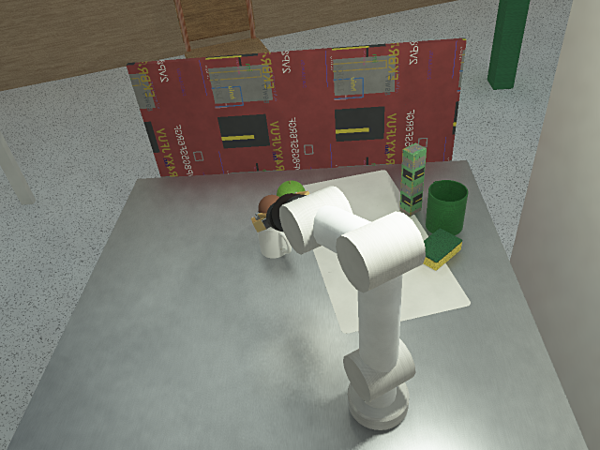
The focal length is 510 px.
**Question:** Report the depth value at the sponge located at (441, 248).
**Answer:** Roughly 1.159 m.

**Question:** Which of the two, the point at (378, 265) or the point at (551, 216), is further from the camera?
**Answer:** the point at (551, 216)

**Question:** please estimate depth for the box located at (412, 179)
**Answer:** Around 1.233 m.

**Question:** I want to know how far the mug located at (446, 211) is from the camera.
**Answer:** Somewhere near 1.187 m.

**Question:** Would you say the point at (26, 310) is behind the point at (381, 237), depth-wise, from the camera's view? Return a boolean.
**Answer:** true

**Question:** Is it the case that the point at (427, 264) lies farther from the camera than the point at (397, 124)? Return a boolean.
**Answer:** false

